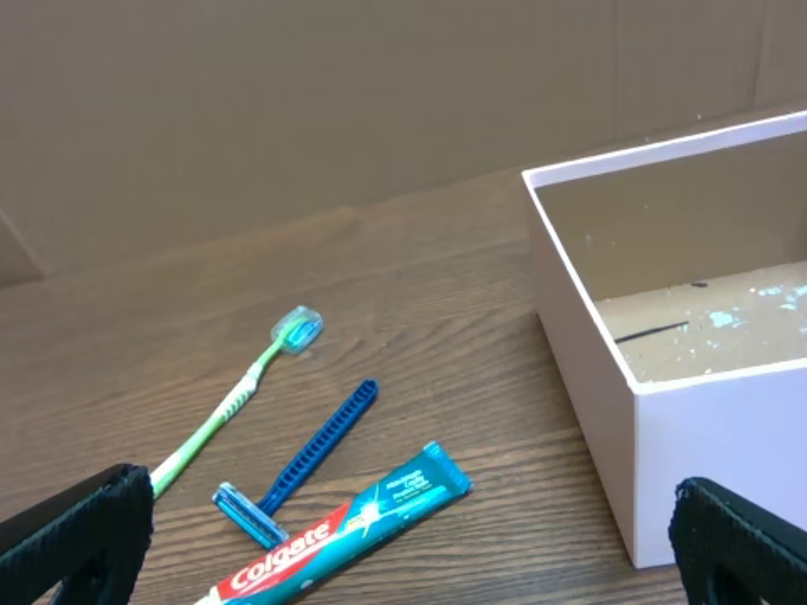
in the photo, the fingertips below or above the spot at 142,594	above
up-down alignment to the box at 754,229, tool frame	down 36 mm
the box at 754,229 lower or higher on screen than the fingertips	higher
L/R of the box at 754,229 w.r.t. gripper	right
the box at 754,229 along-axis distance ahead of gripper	258 mm
